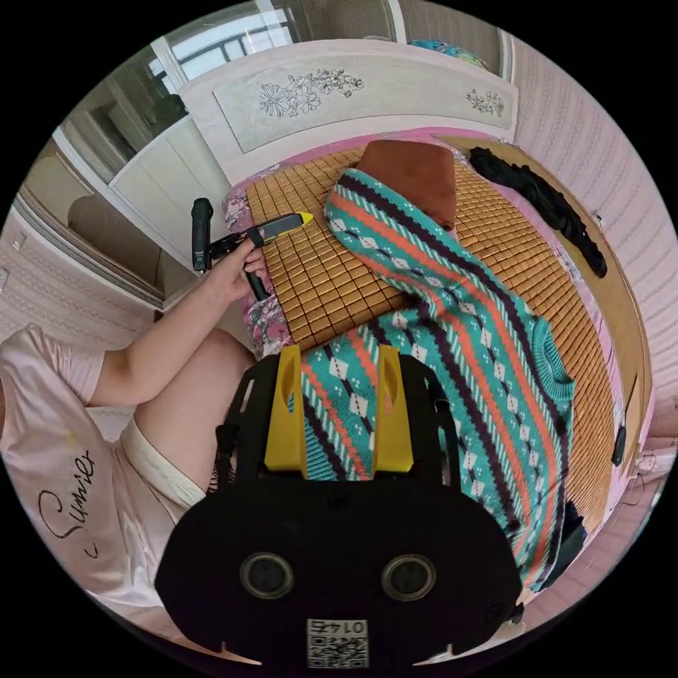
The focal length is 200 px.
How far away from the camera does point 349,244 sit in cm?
38.8

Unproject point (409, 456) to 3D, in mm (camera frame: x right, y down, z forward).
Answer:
(24, 39, 60)

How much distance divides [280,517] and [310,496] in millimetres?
10

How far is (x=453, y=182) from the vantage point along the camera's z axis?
0.38 meters

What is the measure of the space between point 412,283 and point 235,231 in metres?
0.52

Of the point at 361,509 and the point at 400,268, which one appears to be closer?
the point at 361,509

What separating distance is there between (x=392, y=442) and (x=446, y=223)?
0.51 m

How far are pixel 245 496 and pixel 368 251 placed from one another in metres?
0.42

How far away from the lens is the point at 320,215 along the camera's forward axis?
0.44 m

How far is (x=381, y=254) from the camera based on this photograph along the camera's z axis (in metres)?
0.37

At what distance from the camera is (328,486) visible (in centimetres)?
4.8

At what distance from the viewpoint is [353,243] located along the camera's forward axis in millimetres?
384

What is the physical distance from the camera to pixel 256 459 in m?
0.06

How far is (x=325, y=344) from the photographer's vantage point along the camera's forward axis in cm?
34.3

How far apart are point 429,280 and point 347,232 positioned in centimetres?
19.8

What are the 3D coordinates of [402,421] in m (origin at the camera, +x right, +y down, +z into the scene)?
(0.024, 0.030, 0.072)

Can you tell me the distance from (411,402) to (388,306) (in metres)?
0.30

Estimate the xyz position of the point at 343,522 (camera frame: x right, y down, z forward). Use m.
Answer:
(0.001, 0.045, 0.038)

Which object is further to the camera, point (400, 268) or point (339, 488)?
point (400, 268)

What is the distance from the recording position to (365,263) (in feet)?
1.25
